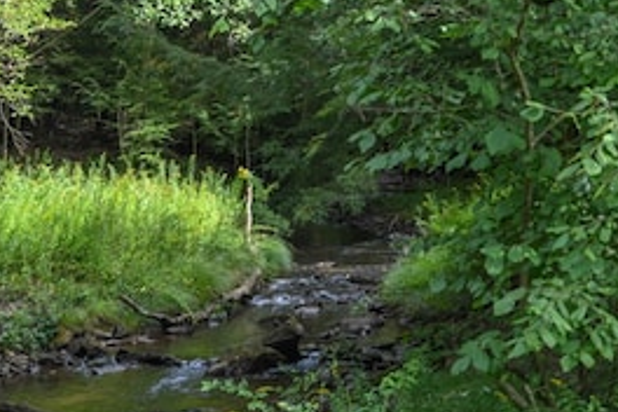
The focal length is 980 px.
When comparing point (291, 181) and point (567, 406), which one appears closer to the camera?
point (567, 406)

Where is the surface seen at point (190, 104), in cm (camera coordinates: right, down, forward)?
(-275, -237, 2269)

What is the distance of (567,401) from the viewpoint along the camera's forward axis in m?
5.32

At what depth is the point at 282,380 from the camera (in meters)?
10.8

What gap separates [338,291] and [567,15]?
1247 centimetres

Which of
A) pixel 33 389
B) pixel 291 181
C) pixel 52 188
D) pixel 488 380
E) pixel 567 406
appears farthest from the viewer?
pixel 291 181

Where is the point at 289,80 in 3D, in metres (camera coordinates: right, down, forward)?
(-0.27, -1.58, 12.54)

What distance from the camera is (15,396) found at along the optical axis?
10.2m

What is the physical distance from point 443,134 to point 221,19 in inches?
49.0

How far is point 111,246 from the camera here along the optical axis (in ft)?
47.6

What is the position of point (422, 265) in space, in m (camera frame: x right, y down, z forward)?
(1.64, 0.89, 15.06)

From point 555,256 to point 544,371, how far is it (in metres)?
1.09

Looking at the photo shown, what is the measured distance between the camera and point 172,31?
88.5ft

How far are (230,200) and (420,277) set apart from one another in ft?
19.3

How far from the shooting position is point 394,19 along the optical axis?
14.9 ft

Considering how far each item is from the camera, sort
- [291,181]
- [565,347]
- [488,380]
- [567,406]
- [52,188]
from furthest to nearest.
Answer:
[291,181] > [52,188] > [488,380] > [567,406] > [565,347]

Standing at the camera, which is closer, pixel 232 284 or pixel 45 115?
pixel 232 284

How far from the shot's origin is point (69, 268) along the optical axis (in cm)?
1365

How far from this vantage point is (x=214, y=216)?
17.9m

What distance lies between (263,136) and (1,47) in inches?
480

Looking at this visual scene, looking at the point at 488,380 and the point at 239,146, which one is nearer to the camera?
the point at 488,380

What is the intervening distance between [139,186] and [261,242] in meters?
3.31

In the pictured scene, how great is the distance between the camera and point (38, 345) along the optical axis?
38.3ft
